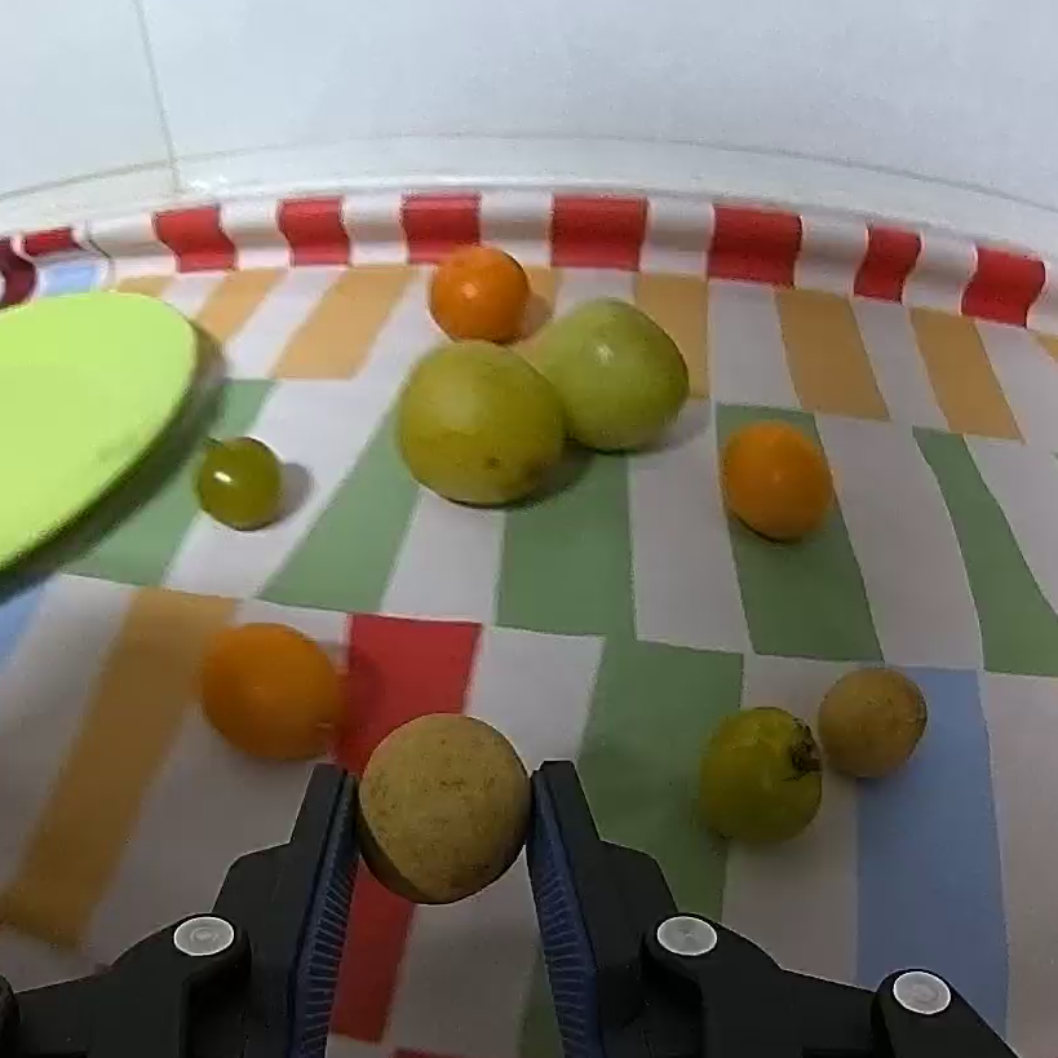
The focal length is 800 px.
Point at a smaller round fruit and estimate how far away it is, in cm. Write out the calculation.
Pixel: (239, 472)
Edges: (238, 438), (238, 529)
Size in the image = 529 − 438 = 91 px
Actual size ≈ 2.8 cm
Distance = focal length × actual size ÷ size in the image = 800 × 2.8 ÷ 91 = 24.6 cm
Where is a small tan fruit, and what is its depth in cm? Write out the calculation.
Pixel: (447, 787)
Edges: (359, 809), (527, 809)
Size in the image = 527 − 359 = 168 px
Actual size ≈ 2.3 cm
Distance = focal length × actual size ÷ size in the image = 800 × 2.3 ÷ 168 = 11.0 cm
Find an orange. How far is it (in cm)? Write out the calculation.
Pixel: (269, 682)
Edges: (271, 624), (271, 758)
Size in the image = 758 − 624 = 134 px
Actual size ≈ 3.1 cm
Distance = focal length × actual size ÷ size in the image = 800 × 3.1 ÷ 134 = 18.5 cm
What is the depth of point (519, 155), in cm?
34.6
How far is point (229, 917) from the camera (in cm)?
8.0
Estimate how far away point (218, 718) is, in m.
0.179
